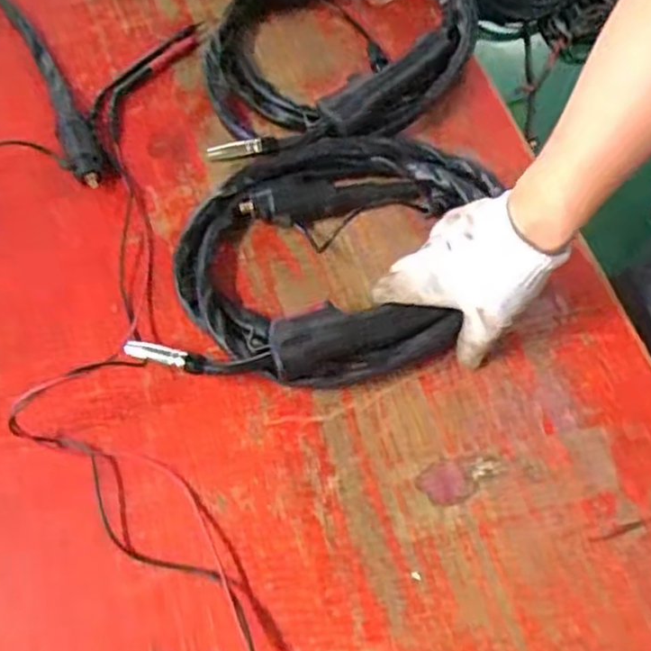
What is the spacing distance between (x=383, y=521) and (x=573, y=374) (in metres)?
0.205

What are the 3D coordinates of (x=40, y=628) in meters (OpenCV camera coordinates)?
(-0.215, 0.227, 0.522)

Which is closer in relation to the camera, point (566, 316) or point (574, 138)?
point (574, 138)

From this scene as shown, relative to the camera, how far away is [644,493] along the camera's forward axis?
1.841ft

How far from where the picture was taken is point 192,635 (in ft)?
1.700

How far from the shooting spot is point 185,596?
0.528 meters

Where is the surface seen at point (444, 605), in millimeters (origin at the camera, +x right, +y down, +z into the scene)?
(88, 208, 531)

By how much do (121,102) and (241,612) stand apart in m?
0.510

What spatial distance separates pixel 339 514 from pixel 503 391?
173mm

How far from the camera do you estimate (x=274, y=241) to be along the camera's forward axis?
65.4 cm

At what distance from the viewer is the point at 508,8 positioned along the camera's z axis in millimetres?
1728

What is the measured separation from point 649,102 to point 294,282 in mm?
321

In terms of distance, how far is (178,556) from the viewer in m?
0.540

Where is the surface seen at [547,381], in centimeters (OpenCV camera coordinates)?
(18.7, 4.7, 60.1)

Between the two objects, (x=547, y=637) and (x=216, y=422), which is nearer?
(x=547, y=637)

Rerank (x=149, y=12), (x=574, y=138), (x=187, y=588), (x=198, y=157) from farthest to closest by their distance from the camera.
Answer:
(x=149, y=12) → (x=198, y=157) → (x=187, y=588) → (x=574, y=138)

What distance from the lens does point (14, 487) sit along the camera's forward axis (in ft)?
1.837

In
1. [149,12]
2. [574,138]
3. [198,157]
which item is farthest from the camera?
[149,12]

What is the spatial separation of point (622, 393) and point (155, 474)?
390mm

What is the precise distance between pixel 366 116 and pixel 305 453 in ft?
1.081

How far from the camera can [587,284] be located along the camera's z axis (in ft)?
2.049

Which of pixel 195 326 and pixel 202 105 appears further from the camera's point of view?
pixel 202 105

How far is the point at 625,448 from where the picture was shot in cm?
57.3
